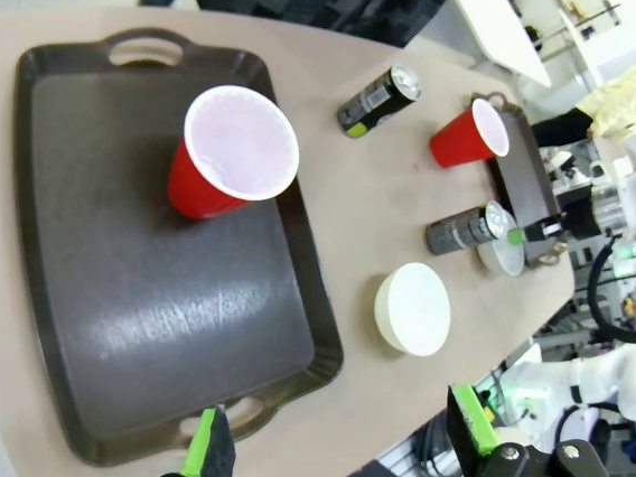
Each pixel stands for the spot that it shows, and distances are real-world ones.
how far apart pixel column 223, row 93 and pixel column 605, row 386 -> 0.934 m.
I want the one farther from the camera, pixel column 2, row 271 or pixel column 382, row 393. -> Pixel column 382, row 393.
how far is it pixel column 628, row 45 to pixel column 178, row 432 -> 5.429 m.
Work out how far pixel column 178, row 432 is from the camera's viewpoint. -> 0.328 m.
